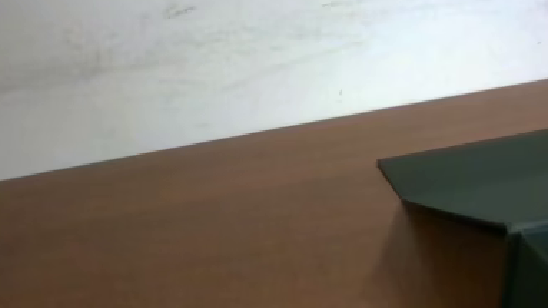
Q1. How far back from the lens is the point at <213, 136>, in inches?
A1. Approximately 24.9 inches.

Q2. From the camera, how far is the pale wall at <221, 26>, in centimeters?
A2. Close to 57.3 centimeters.

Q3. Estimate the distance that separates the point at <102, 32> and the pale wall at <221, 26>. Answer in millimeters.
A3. roughly 142 millimeters

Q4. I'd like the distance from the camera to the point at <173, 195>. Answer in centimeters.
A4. It's about 51.1 centimeters away.

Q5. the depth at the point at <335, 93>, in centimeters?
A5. The point at <335, 93> sits about 62.9 centimeters away.

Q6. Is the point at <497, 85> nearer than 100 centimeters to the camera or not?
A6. yes

